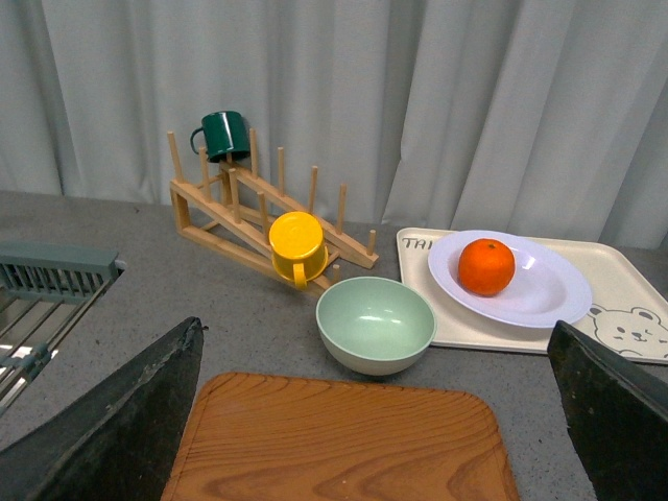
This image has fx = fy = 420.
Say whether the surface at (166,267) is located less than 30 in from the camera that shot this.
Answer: yep
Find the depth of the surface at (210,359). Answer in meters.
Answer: 0.479 m
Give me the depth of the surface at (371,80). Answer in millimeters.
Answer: 627 mm
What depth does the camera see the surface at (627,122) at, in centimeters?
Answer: 63.7 cm
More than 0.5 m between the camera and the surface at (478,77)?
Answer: yep
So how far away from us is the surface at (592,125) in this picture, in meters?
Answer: 0.643 m
